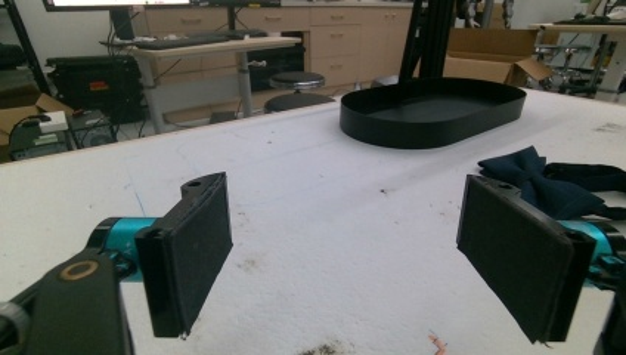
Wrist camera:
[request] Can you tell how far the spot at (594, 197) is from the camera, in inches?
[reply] 8.2
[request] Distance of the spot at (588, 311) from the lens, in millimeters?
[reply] 161
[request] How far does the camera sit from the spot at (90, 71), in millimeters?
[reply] 2208
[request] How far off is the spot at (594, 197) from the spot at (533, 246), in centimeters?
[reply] 19.3
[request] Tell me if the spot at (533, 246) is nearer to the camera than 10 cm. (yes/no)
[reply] Yes
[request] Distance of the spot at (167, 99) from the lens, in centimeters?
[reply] 168.9
